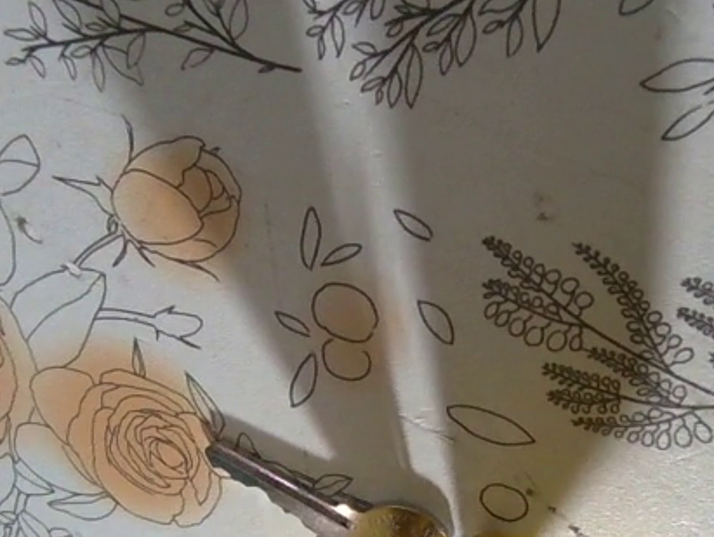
**how far away is the silver key seen at column 273, row 489 from the camera in this shot**
9.8cm

**Where along the depth axis is pixel column 492, row 273, counting from the camera?**
7.8cm

**What's the camera depth reading for pixel column 282, row 249?**
8.7cm

**Determine the distance from pixel column 237, row 28 to pixel column 282, row 249.**
2.6cm

**what depth is pixel column 440, row 268 at**
8.0cm

**If you stretched a string from pixel column 440, row 268 straight to the silver key seen at column 273, row 489, how long would it be?**
4.3cm

**Are the camera and pixel column 290, row 120 separated by more than 5cm? Reply YES or NO.**
YES

